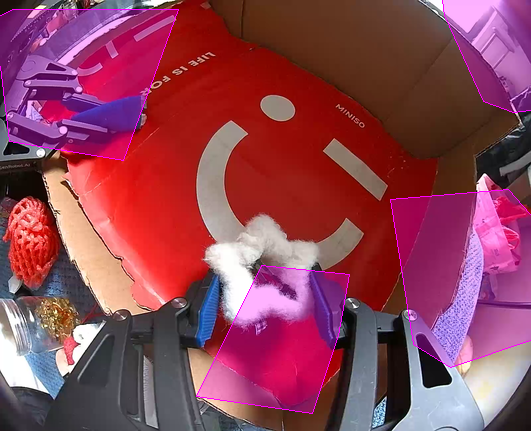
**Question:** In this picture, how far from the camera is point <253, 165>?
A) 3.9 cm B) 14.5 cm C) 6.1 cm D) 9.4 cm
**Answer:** B) 14.5 cm

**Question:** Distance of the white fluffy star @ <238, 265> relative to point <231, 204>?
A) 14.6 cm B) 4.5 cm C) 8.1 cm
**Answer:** B) 4.5 cm

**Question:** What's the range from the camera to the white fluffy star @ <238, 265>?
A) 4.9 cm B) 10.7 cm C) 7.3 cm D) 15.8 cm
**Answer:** B) 10.7 cm

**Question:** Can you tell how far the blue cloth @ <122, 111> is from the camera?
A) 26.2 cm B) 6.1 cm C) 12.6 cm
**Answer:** C) 12.6 cm

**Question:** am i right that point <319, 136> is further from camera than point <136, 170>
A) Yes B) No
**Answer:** A) Yes

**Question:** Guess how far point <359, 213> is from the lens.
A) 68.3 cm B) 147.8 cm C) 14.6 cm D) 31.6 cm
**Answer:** C) 14.6 cm

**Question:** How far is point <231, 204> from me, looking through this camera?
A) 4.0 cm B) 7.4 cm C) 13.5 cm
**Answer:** C) 13.5 cm

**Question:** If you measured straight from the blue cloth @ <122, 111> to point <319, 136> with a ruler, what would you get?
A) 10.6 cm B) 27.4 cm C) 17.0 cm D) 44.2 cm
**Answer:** C) 17.0 cm

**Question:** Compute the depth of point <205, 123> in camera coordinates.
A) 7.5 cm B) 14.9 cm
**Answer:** B) 14.9 cm

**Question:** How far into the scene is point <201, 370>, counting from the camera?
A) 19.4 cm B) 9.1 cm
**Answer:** B) 9.1 cm

